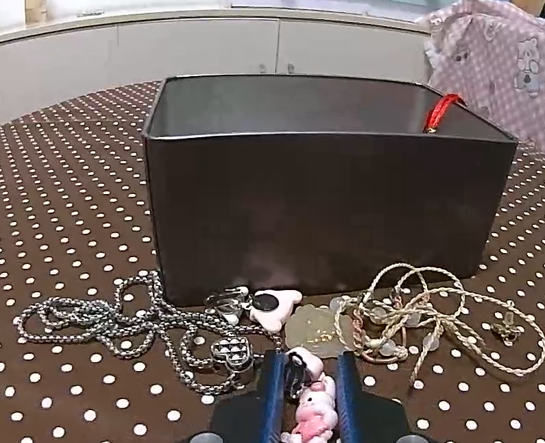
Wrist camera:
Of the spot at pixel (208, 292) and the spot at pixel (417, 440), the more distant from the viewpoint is the spot at pixel (208, 292).
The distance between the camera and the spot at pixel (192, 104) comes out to 8 inches.
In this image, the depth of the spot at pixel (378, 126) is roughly 9 inches.
